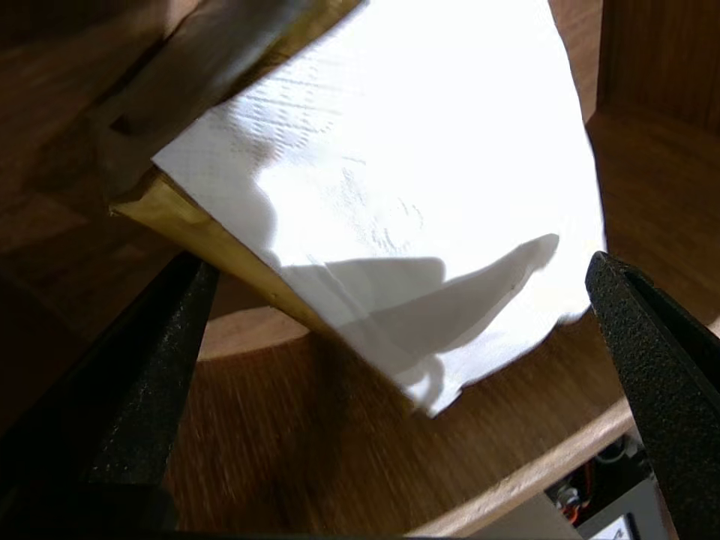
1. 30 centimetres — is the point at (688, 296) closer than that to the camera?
Yes
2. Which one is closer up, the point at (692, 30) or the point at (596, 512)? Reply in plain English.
Closer: the point at (692, 30)
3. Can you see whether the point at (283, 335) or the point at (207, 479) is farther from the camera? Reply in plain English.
The point at (283, 335) is further away.
